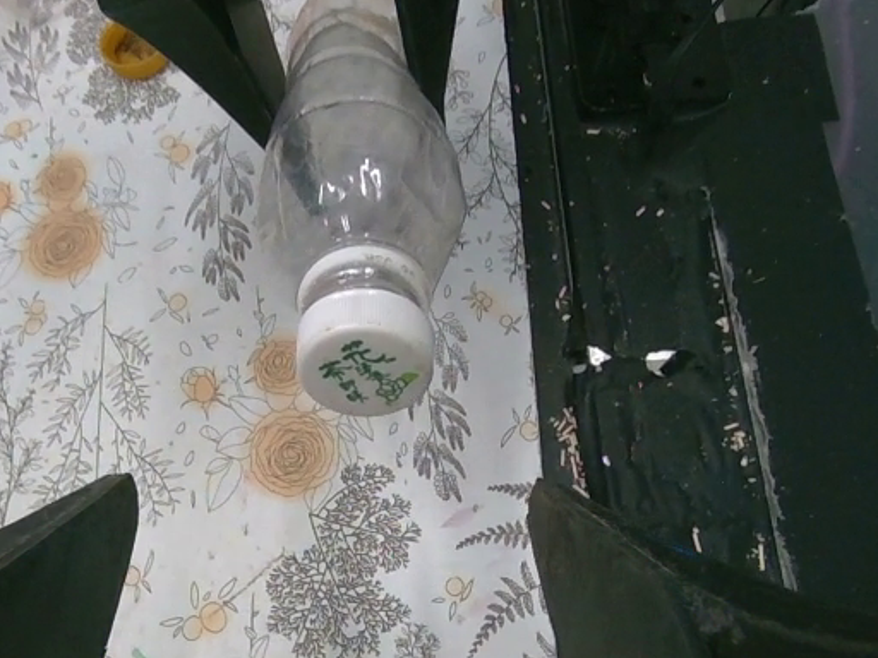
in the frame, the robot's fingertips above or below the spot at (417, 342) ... below
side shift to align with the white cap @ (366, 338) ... right by 0.7 cm
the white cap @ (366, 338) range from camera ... 13.7 cm
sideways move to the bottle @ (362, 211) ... right by 0.6 cm
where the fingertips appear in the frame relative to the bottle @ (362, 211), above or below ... below
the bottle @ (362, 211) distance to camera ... 15.9 cm
